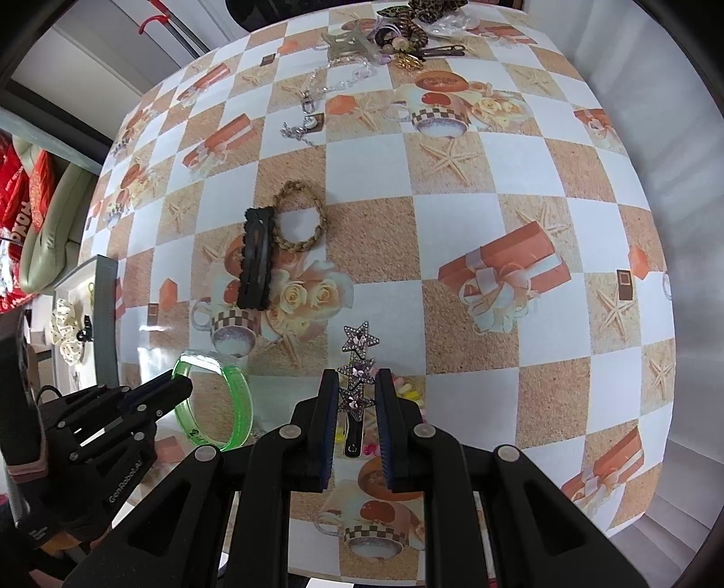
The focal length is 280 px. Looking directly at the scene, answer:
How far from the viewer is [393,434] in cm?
7.5

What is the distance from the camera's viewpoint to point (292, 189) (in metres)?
0.21

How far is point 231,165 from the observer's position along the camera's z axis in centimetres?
23.0

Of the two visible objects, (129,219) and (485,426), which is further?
(129,219)

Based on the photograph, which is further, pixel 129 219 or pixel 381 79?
pixel 129 219

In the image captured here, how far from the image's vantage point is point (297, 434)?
74 mm

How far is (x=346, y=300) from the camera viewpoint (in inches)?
7.62

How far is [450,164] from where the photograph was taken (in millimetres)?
188

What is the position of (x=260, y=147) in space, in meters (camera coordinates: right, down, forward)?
(-0.091, -0.156, 0.225)

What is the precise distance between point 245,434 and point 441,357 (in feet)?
0.47

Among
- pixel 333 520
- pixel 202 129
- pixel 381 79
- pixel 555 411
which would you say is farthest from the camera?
pixel 202 129

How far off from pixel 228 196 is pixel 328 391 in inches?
8.44

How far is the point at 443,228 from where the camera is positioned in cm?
18.5

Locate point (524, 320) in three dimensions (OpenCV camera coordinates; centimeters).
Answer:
(11.7, 0.8, 16.7)

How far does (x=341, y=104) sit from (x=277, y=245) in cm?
15.3

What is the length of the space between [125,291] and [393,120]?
1.122 ft

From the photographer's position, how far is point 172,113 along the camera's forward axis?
274mm
